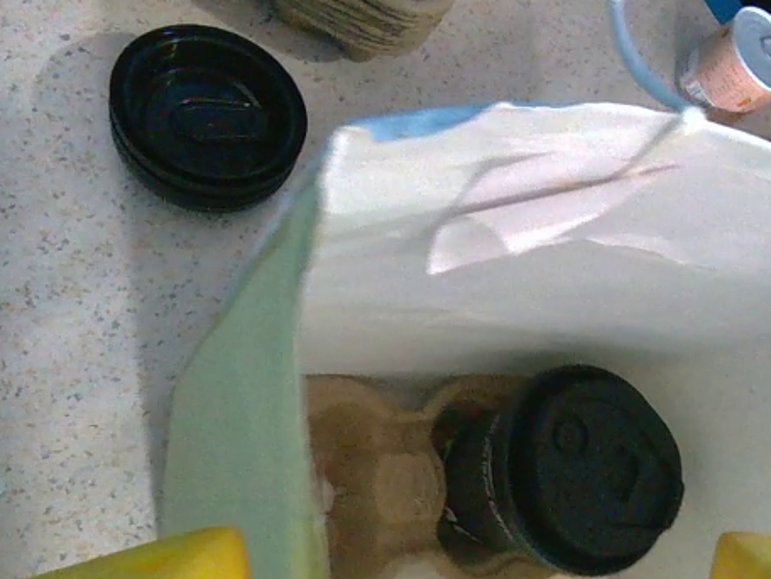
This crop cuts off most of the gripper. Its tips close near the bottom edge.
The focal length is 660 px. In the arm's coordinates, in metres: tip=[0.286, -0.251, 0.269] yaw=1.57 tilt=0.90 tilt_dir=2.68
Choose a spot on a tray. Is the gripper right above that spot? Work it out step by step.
Tray: at (371, 503)
Where the gripper would land: (211, 539)
Offset right in the image ≈ 0.057 m
Offset up in the image ≈ 0.016 m
Image right, in the arm's axes = (cos(yaw), sin(yaw)) = (cos(1.57), sin(1.57)) = (0.001, 1.000)
Image up, in the arm's axes = (-sin(yaw), cos(yaw)) = (-1.000, 0.001)
Move = offset right × image right + offset up × image up = 0.057 × (0.001, 1.000) + 0.016 × (-1.000, 0.001) = (-0.016, 0.057) m
Target = tip + move = (0.286, -0.251) + (-0.016, 0.057) = (0.270, -0.194) m
Length of the move = √((-0.016)² + 0.057²) = 0.059 m
Lined up (within 0.02 m)? 0.059 ≥ 0.02, so no
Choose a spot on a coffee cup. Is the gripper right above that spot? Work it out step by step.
Coffee cup: at (562, 469)
Where the gripper would land: (211, 539)
Offset right in the image ≈ 0.112 m
Offset up in the image ≈ 0.028 m
Image right, in the arm's axes = (cos(yaw), sin(yaw)) = (cos(1.57), sin(1.57)) = (0.001, 1.000)
Image up, in the arm's axes = (-sin(yaw), cos(yaw)) = (-1.000, 0.001)
Move = offset right × image right + offset up × image up = 0.112 × (0.001, 1.000) + 0.028 × (-1.000, 0.001) = (-0.028, 0.112) m
Target = tip + move = (0.286, -0.251) + (-0.028, 0.112) = (0.258, -0.139) m
Length of the move = √((-0.028)² + 0.112²) = 0.115 m
Lined up (within 0.02 m)? 0.115 ≥ 0.02, so no
